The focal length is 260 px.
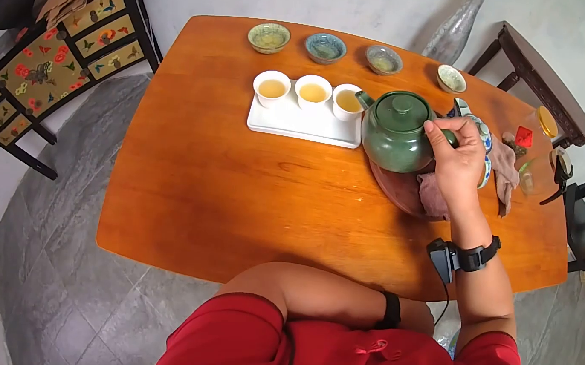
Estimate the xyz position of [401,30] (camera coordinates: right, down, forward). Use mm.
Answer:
(610, -869, 1220)

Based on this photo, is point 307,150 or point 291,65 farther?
point 291,65

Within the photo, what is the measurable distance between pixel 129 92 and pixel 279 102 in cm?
140.7

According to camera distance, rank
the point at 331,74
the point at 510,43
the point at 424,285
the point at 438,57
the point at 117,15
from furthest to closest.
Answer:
the point at 438,57 > the point at 510,43 > the point at 117,15 > the point at 331,74 > the point at 424,285

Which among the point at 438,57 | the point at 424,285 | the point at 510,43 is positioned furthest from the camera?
the point at 438,57

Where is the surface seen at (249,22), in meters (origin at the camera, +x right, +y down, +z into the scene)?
(-0.117, -0.407, 0.576)

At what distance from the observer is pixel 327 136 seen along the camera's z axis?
1.518ft

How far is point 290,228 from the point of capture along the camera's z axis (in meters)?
0.41

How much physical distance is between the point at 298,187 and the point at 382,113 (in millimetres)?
179

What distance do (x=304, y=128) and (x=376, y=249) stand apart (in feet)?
0.80

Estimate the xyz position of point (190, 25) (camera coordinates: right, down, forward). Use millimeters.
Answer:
(-268, -397, 547)

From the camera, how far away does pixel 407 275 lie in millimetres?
408

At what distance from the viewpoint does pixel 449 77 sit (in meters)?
0.54

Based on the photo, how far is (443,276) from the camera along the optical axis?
325mm

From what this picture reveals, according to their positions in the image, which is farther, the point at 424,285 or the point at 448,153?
the point at 424,285

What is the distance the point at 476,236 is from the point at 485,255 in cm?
3.6

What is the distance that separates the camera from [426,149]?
0.33m

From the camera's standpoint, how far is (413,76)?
1.819 feet

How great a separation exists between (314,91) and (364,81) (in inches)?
6.24

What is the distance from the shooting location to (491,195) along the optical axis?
1.572 feet

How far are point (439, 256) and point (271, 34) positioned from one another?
544 mm

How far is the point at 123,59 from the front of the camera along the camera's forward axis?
0.76 m

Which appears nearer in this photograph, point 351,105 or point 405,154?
point 405,154
